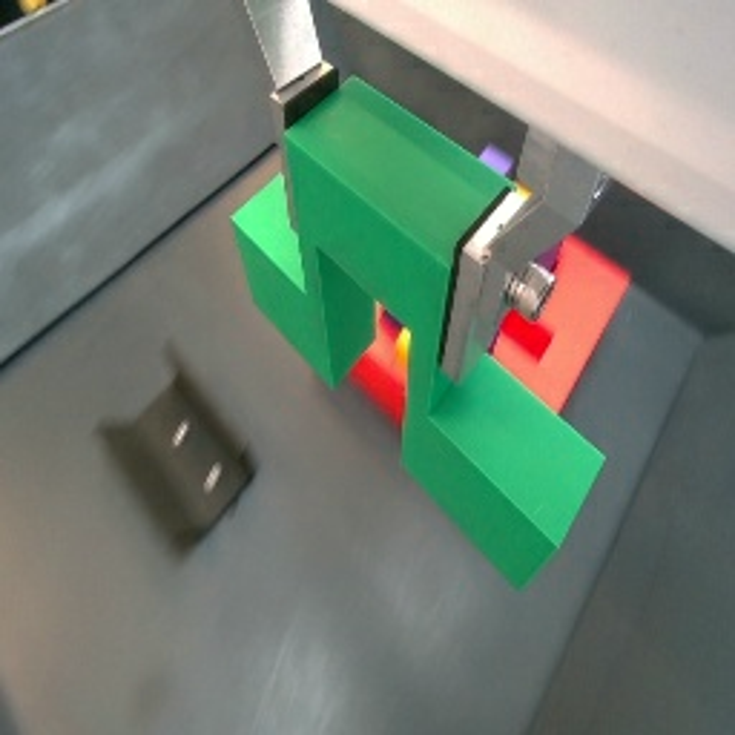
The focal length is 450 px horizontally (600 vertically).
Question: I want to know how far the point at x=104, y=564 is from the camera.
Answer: About 388 millimetres

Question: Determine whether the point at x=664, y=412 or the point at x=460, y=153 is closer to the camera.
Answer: The point at x=460, y=153

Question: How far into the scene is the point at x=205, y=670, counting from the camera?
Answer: About 354 millimetres

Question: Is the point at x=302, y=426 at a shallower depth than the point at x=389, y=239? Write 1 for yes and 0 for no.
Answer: 0

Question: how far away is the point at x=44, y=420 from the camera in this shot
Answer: About 445 millimetres

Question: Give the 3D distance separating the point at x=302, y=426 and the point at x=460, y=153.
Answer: About 340 millimetres

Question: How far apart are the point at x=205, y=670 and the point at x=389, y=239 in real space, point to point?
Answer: About 337 millimetres

